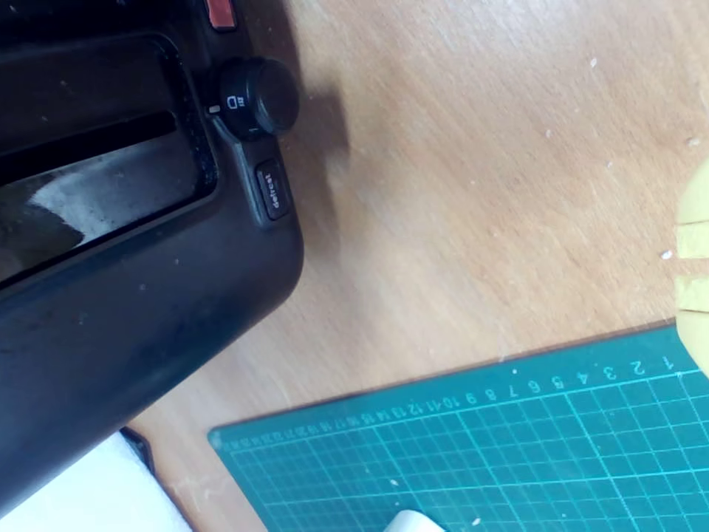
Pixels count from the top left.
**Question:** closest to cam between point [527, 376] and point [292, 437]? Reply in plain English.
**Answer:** Point [527, 376] is closest.

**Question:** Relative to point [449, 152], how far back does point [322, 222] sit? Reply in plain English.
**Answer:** About 6.3 cm further away.

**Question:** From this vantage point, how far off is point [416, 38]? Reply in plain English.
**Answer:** 27.0 cm, roughly.

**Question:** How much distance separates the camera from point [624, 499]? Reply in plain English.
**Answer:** 31.5 cm, roughly.

